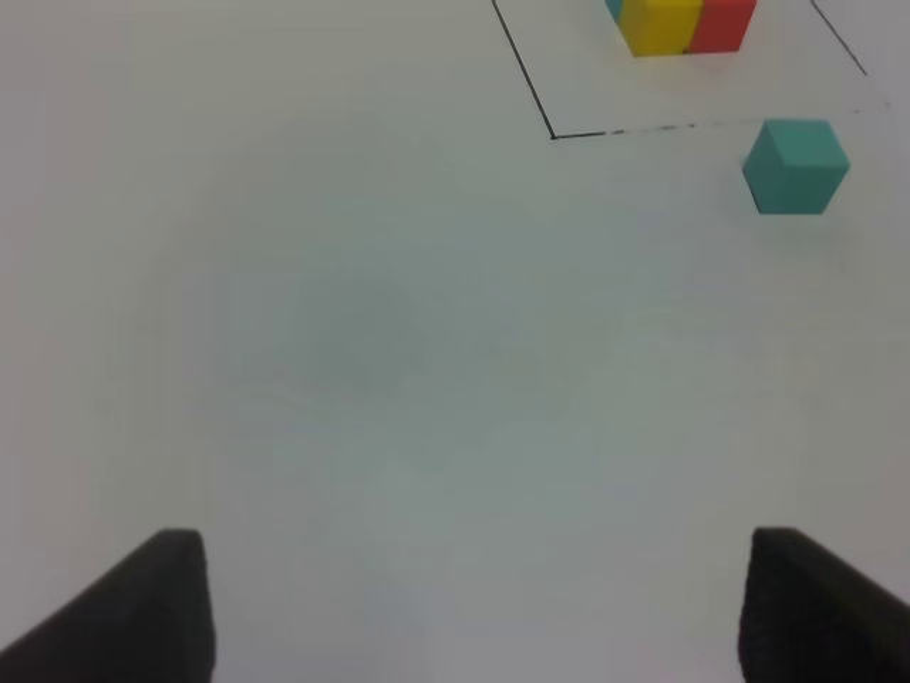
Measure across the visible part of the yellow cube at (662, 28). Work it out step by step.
True size ≈ 4.9 cm
Opposite edges: (620, 28), (694, 28)
Apparent size = 694 − 620 = 74 px
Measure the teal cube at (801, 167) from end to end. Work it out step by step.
True size ≈ 5.7 cm
Opposite edges: (744, 167), (849, 167)
Apparent size = 849 − 744 = 105 px
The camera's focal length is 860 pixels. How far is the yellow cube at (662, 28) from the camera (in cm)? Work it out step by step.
Depth = focal length × true size ÷ apparent size = 860 × 4.9 ÷ 74 = 56.9 cm
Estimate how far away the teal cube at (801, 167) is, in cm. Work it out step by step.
Depth = focal length × true size ÷ apparent size = 860 × 5.7 ÷ 105 = 46.7 cm
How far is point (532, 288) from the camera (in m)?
0.452
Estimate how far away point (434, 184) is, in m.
0.494
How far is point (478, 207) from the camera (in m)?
0.486
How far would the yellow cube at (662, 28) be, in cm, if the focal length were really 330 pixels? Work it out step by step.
Depth = focal length × true size ÷ apparent size = 330 × 4.9 ÷ 74 = 21.9 cm
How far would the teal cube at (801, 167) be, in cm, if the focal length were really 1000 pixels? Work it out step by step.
Depth = focal length × true size ÷ apparent size = 1000 × 5.7 ÷ 105 = 54.3 cm
